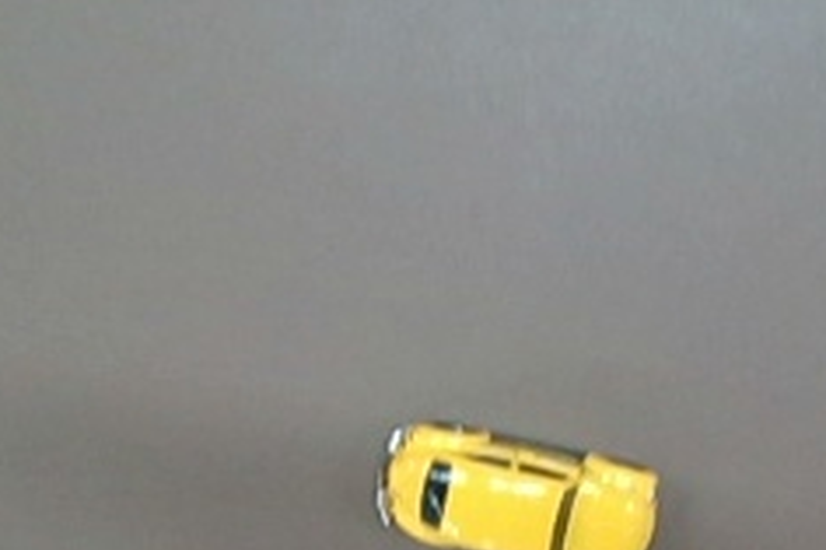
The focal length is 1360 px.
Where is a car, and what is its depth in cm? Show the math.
Position in the image: (523, 502)
Edge pixels: (381, 471), (655, 531)
Apparent size = √((655 - 381)² + (531 - 471)²) = 280 px
Real size ≈ 10.9 cm
Depth = focal length × real size / apparent size = 1360 × 10.9 / 280 = 52.9 cm
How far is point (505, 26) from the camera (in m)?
0.504
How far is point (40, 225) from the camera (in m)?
0.526
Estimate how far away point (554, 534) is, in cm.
51.6
